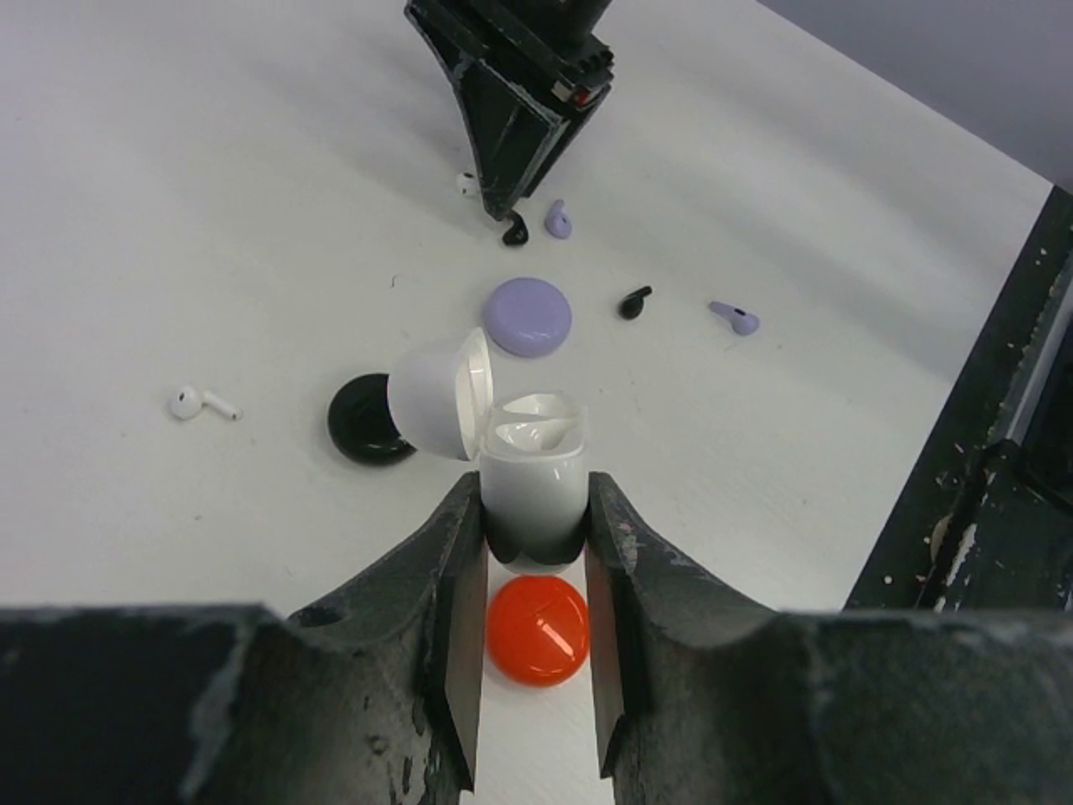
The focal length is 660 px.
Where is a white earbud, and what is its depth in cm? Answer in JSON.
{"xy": [188, 401], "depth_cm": 31.6}
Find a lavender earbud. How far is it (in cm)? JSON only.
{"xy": [743, 322], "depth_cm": 41.2}
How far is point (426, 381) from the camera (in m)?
0.117
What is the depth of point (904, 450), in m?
0.397
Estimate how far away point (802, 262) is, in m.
0.460
